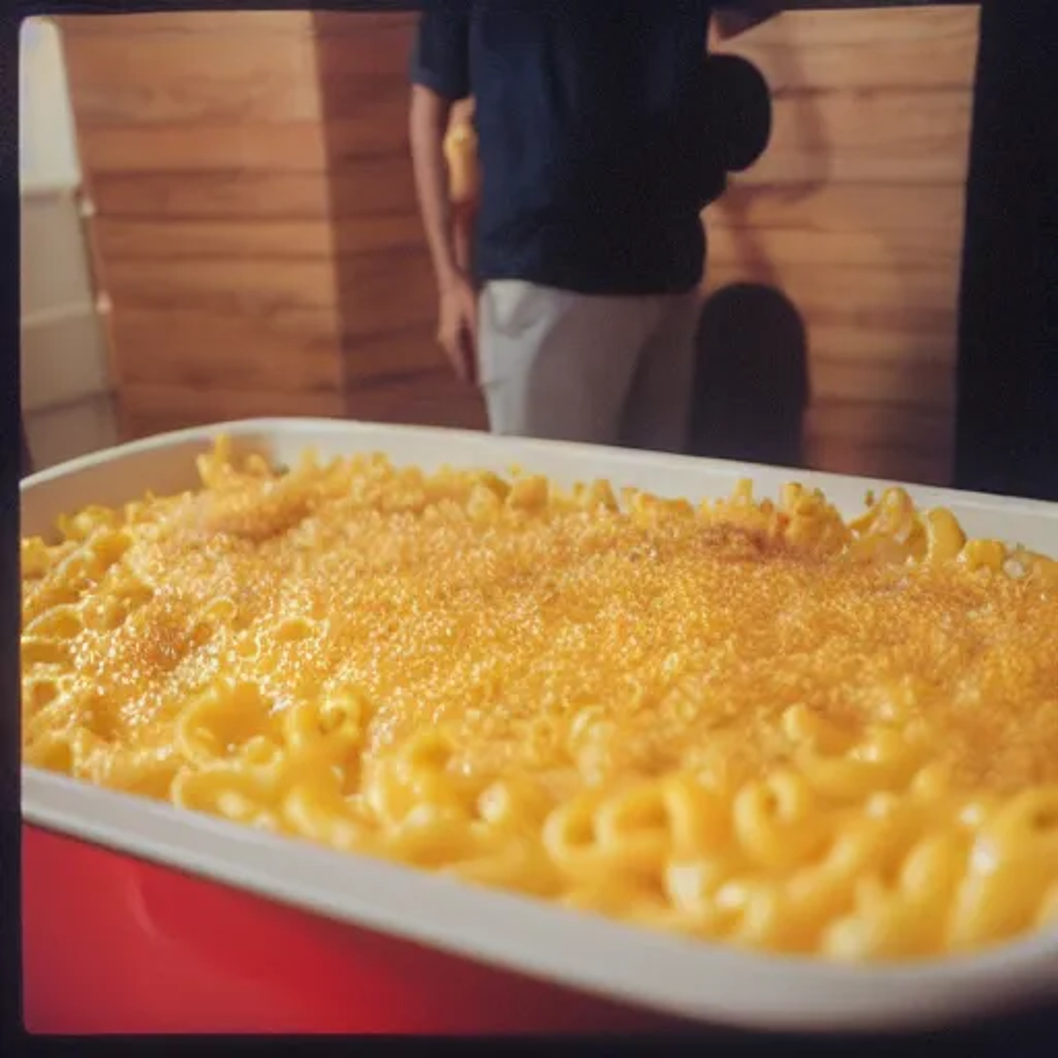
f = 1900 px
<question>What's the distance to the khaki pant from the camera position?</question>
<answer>3.2 m</answer>
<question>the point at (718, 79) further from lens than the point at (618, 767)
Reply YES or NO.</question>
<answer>YES</answer>
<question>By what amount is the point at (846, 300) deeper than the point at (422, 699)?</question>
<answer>1.0 m</answer>
